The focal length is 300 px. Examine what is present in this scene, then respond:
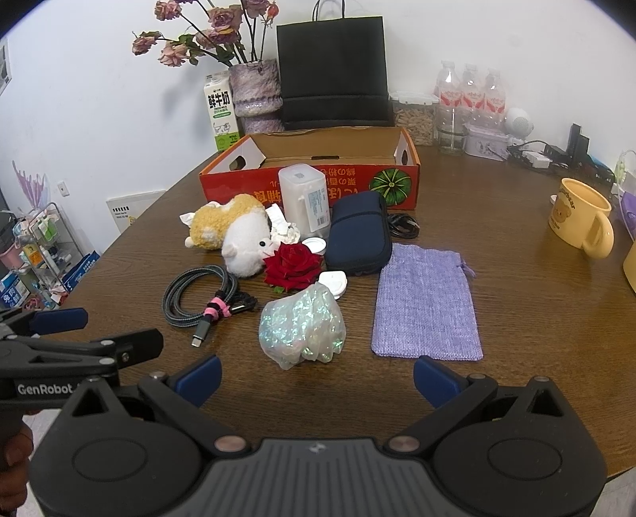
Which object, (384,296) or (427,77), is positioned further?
(427,77)

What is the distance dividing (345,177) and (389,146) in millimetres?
237

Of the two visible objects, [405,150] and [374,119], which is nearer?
[405,150]

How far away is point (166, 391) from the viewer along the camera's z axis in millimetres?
74

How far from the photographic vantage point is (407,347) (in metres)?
0.239

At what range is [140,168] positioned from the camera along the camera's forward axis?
0.963 m

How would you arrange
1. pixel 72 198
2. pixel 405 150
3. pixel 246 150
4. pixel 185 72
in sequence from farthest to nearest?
1. pixel 72 198
2. pixel 185 72
3. pixel 246 150
4. pixel 405 150

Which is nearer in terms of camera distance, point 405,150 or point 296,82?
point 405,150

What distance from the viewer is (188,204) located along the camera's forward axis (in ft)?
1.675

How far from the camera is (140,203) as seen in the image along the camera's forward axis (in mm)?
1074

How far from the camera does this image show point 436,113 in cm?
56.5

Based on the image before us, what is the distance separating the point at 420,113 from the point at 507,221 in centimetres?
36.5

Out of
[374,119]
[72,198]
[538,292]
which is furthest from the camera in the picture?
[72,198]

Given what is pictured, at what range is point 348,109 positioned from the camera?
1.981 feet

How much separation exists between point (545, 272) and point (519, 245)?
57mm

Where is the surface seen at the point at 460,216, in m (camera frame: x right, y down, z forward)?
(0.208, -0.104, 0.389)

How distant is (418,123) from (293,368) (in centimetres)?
62.6

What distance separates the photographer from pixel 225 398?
226mm

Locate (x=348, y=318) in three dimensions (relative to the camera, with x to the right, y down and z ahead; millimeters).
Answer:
(27, 29, 276)

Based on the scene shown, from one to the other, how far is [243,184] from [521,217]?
0.440 meters

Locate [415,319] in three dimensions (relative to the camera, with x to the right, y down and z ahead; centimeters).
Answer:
(8.8, 2.9, 25.8)

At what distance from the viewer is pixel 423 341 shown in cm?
24.2

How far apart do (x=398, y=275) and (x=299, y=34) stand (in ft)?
2.007
